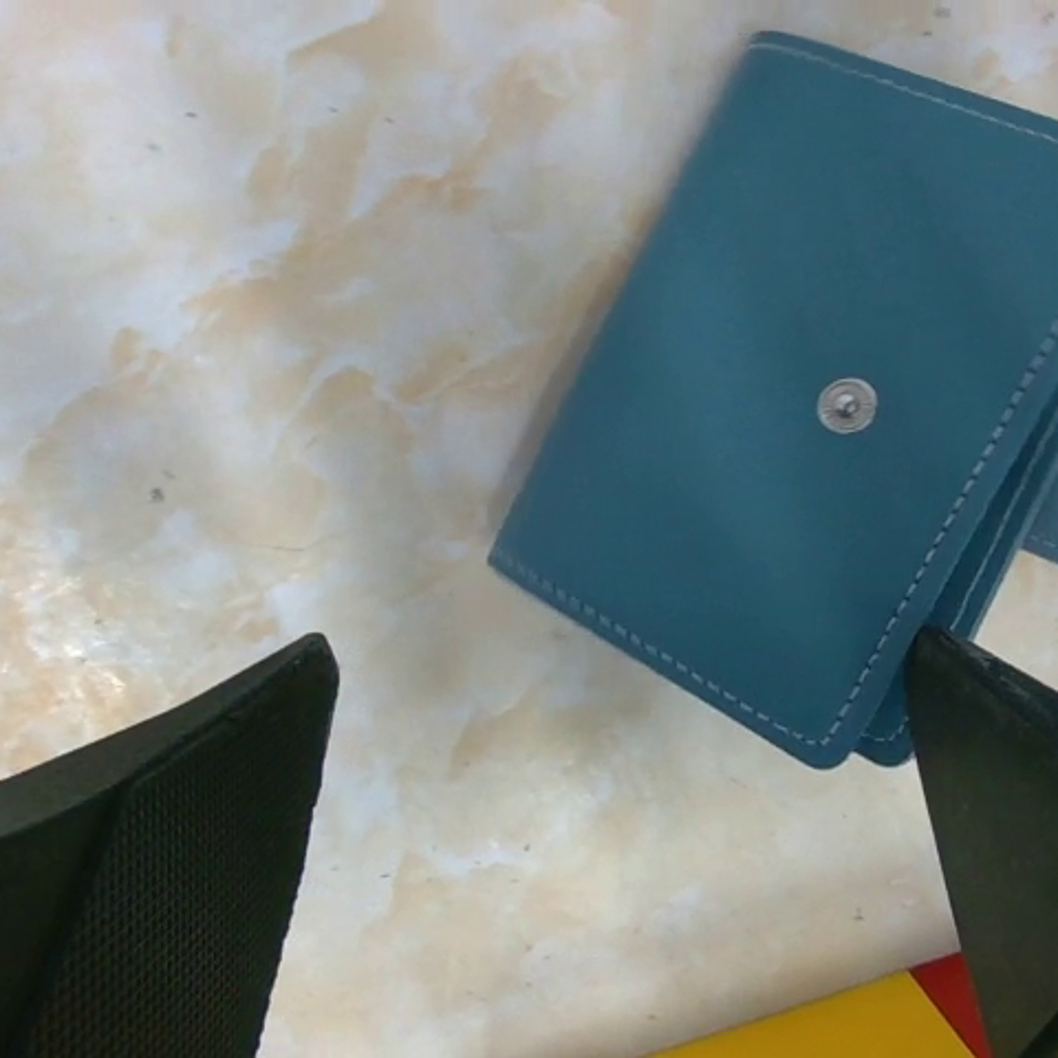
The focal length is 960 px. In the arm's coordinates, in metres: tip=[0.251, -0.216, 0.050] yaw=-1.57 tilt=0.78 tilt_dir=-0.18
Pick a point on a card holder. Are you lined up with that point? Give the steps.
Card holder: at (823, 397)
Where the gripper would land if it went straight down: (618, 643)
Gap right in the picture ≈ 0.031 m
Gap up in the picture ≈ 0.040 m
Picture right, in the arm's axes = (cos(yaw), sin(yaw)) = (cos(-1.57), sin(-1.57)) = (0.001, -1.000)
Picture up, in the arm's axes = (-sin(yaw), cos(yaw)) = (1.000, 0.001)
Move = gap right × picture right + gap up × picture up = 0.031 × (0.001, -1.000) + 0.040 × (1.000, 0.001) = (0.040, -0.031) m
New position = tip + move = (0.251, -0.216) + (0.040, -0.031) = (0.291, -0.247) m
Length of the move = √(0.040² + (-0.031)²) = 0.051 m
Lined up (within 0.02 m)? 0.051 ≥ 0.02, so no
